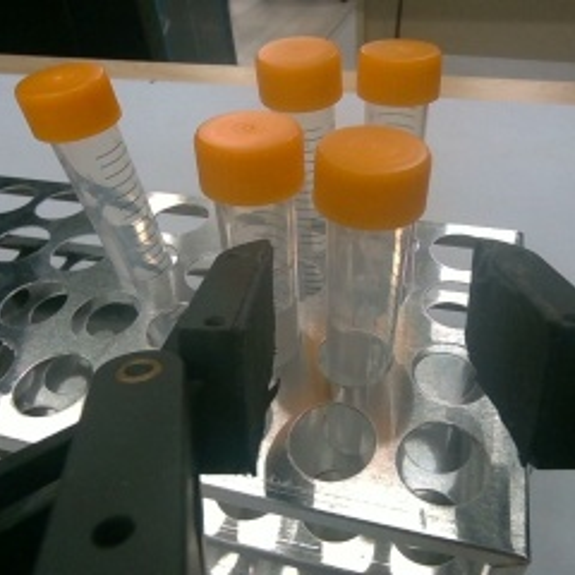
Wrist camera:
**From the camera's view, which side of the orange cap at x=65, y=97 should I push, right or left, to slide it away from the orange-capped tube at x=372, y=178?**
right

**Sliding the orange-capped tube away from the orange cap at x=65, y=97? Push it left or right, as the camera sees it?**
right

